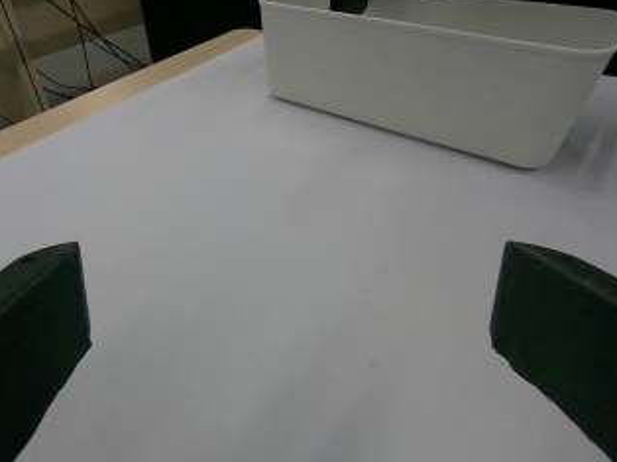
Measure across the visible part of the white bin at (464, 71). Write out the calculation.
Physical size ≈ 25.9 cm
Opposite edges: (268, 57), (590, 91)
Size in the image = √((590 − 268)² + (91 − 57)²) = 324 px
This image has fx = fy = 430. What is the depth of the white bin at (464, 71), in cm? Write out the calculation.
Distance from the camera = focal length × physical size / size in the image = 430 × 25.9 / 324 = 34.4 cm
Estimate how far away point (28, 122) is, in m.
0.471
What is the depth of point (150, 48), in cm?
152.8
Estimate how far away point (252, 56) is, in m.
0.558
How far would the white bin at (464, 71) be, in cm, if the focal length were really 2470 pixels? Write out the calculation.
Distance from the camera = focal length × physical size / size in the image = 2470 × 25.9 / 324 = 197.4 cm
